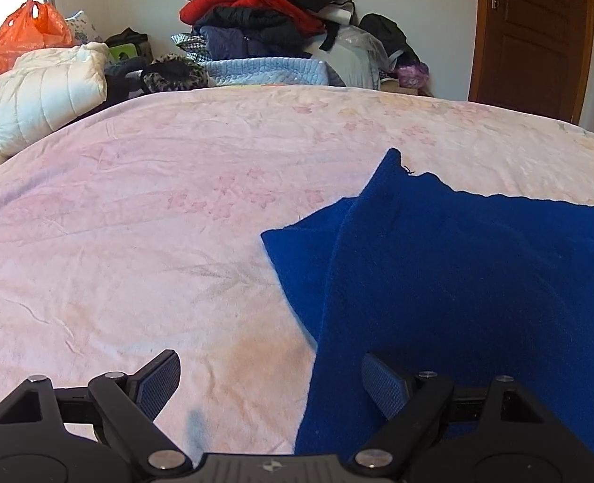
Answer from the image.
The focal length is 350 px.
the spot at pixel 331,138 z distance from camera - 0.422 m.
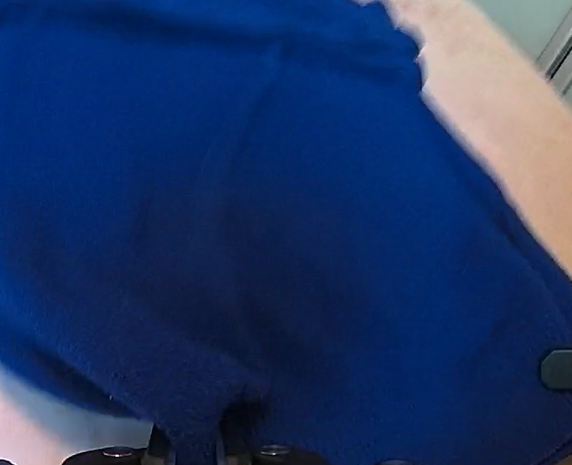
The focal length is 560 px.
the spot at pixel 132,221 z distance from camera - 0.236 m.
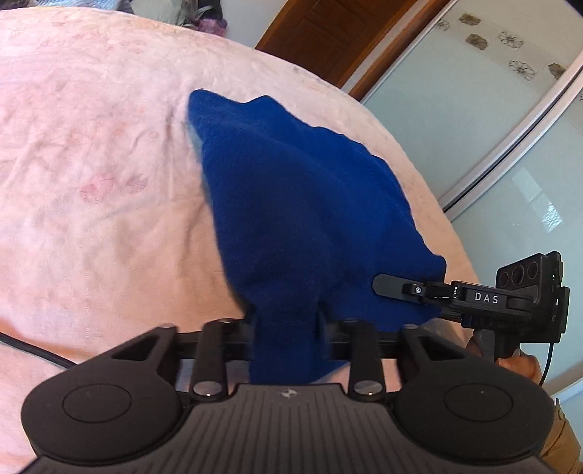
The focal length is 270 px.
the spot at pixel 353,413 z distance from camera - 0.051 m.
